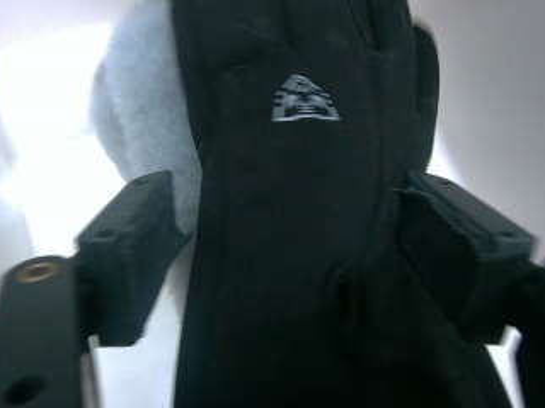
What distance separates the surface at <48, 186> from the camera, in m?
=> 0.175 meters.
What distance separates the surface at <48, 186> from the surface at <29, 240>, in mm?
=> 27 millimeters.
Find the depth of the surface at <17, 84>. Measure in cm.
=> 18.3 centimeters.
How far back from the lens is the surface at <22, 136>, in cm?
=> 17.8 centimeters.
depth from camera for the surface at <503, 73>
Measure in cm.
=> 21.0 centimeters.
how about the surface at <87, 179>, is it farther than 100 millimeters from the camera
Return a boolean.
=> True
